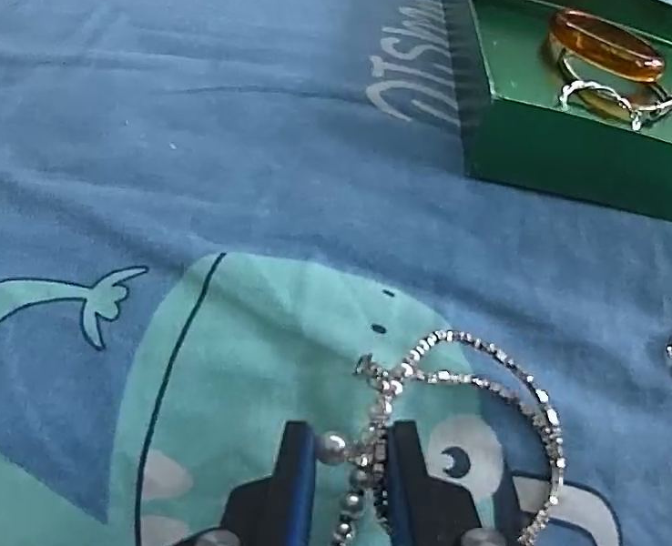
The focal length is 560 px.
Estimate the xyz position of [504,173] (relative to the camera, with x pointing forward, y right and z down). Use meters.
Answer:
(0.194, 0.061, -0.036)

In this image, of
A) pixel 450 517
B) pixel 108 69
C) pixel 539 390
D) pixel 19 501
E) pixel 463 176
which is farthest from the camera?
pixel 108 69

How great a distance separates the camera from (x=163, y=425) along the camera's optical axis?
134 mm

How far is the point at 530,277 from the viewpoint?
0.17m

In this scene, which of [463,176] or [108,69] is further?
[108,69]

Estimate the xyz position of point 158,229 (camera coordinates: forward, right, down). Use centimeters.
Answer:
(17.1, -5.6, -1.4)

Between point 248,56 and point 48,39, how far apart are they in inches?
4.47

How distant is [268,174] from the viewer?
0.19 meters

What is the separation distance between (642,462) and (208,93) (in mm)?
207

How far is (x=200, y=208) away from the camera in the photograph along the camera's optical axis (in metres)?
0.18

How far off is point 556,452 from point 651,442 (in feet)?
0.11

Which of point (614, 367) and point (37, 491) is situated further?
point (614, 367)

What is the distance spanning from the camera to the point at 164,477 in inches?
5.00

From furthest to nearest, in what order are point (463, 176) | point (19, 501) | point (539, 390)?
point (463, 176) > point (539, 390) > point (19, 501)

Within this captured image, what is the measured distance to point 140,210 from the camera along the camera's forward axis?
0.18 meters

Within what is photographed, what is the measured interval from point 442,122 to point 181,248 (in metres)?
0.12

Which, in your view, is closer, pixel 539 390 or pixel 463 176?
pixel 539 390

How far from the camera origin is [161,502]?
0.405ft

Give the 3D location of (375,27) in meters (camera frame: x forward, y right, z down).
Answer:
(0.269, 0.020, -0.127)

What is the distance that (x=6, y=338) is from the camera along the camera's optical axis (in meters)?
0.14

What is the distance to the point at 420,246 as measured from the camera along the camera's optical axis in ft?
0.58

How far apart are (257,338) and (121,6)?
0.23m

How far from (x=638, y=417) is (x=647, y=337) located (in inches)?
1.20
